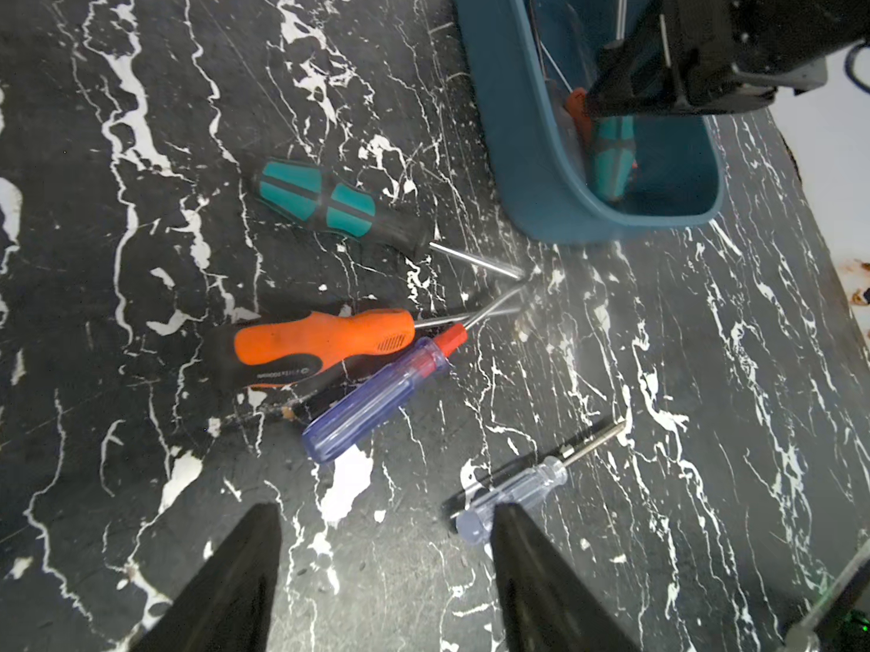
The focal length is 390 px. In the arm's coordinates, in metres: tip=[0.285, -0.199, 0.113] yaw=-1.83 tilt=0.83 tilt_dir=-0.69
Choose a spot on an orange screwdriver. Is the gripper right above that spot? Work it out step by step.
Orange screwdriver: at (266, 355)
Spot straight below the gripper: (297, 473)
Error right in the picture: about -0.023 m
Error up in the picture: about 0.047 m
Picture right, in the arm's axes = (cos(yaw), sin(yaw)) = (cos(-1.83), sin(-1.83)) = (-0.256, -0.967)
Picture up, in the arm's axes = (-sin(yaw), cos(yaw)) = (0.967, -0.256)
Move = error right * picture right + error up * picture up = -0.023 * (-0.256, -0.967) + 0.047 * (0.967, -0.256) = (0.051, 0.010) m
Goal = tip + move = (0.285, -0.199) + (0.051, 0.010) = (0.336, -0.189) m
Distance to move = sqrt(0.051^2 + 0.010^2) = 0.052 m
Lined up (within 0.02 m)? 0.052 >= 0.02, so no
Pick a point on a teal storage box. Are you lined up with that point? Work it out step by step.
Teal storage box: at (674, 193)
Spot straight below the gripper: (297, 473)
Error right in the picture: about 0.265 m
Error up in the picture: about 0.177 m
Picture right, in the arm's axes = (cos(yaw), sin(yaw)) = (cos(-1.83), sin(-1.83)) = (-0.256, -0.967)
Picture up, in the arm's axes = (-sin(yaw), cos(yaw)) = (0.967, -0.256)
Move = error right * picture right + error up * picture up = 0.265 * (-0.256, -0.967) + 0.177 * (0.967, -0.256) = (0.103, -0.302) m
Goal = tip + move = (0.285, -0.199) + (0.103, -0.302) = (0.388, -0.501) m
Distance to move = sqrt(0.103^2 + (-0.302)^2) = 0.319 m
Lined up (within 0.02 m)? 0.319 >= 0.02, so no
